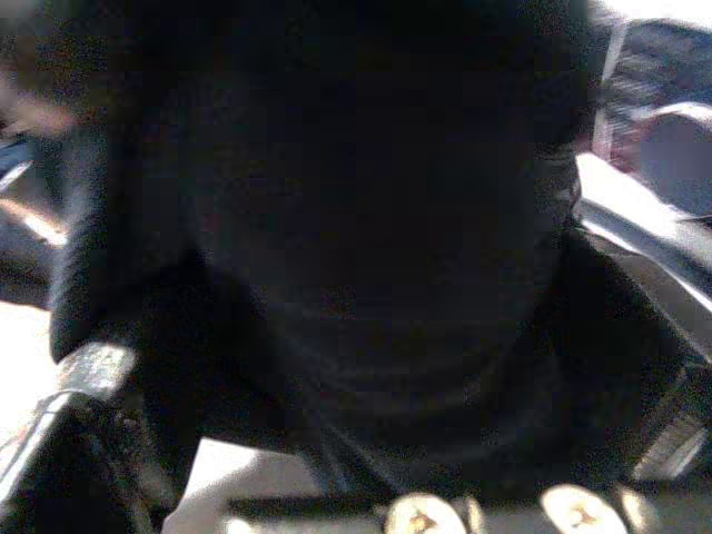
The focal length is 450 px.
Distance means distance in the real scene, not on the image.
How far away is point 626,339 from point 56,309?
0.080m

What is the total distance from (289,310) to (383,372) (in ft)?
0.058

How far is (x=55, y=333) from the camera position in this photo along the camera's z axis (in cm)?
6.3

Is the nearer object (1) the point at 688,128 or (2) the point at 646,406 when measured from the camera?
(2) the point at 646,406

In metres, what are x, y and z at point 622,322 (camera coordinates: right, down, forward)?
(0.039, 0.009, 0.065)

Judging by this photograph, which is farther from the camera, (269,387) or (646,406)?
(269,387)

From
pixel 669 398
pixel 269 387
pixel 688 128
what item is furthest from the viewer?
pixel 688 128

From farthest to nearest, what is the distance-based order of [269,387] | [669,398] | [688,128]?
[688,128], [269,387], [669,398]

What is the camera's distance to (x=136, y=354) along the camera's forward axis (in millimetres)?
59

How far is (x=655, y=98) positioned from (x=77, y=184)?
22.8 cm

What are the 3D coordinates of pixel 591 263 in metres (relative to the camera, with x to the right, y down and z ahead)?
(0.037, 0.000, 0.071)

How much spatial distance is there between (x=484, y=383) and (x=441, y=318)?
0.69 inches

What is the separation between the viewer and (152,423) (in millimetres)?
60

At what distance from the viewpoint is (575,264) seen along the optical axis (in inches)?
2.89

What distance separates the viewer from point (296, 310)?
0.218ft

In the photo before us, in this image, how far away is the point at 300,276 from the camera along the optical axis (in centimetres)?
6.4

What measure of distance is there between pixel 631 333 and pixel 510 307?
17 mm

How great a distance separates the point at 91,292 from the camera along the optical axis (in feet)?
0.209

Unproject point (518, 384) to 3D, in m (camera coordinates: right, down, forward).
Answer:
(0.028, 0.021, 0.076)

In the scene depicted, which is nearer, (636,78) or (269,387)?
(269,387)

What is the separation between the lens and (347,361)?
0.069 meters

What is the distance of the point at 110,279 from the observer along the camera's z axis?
0.065 meters
